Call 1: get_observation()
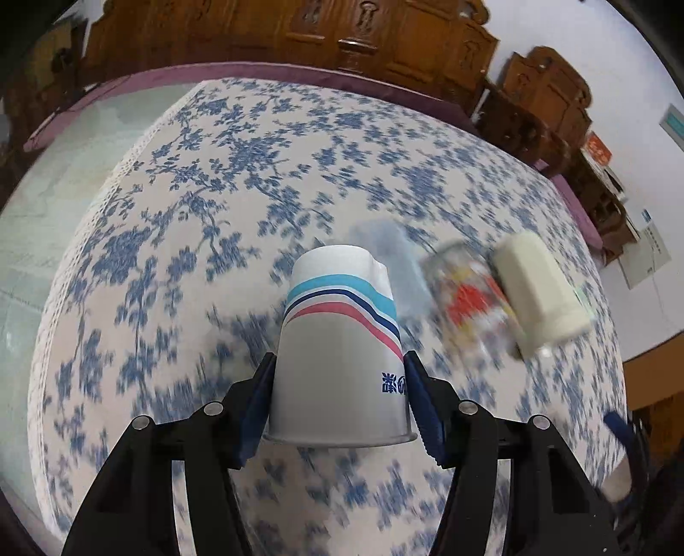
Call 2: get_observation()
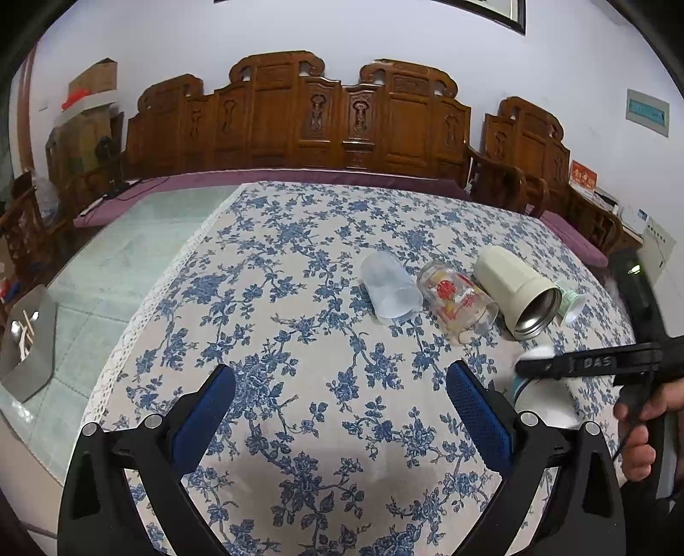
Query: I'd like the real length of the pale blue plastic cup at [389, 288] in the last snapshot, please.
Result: 9.5 centimeters
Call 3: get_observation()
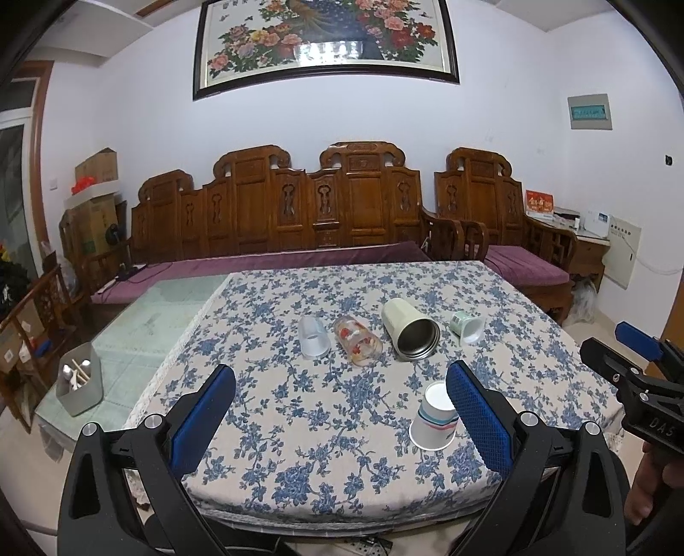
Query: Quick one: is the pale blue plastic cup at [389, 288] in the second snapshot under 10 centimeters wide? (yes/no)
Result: yes
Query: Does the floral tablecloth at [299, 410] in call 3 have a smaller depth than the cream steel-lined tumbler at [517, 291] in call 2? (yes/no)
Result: no
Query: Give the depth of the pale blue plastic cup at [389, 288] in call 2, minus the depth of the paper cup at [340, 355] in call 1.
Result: 19.9 centimeters
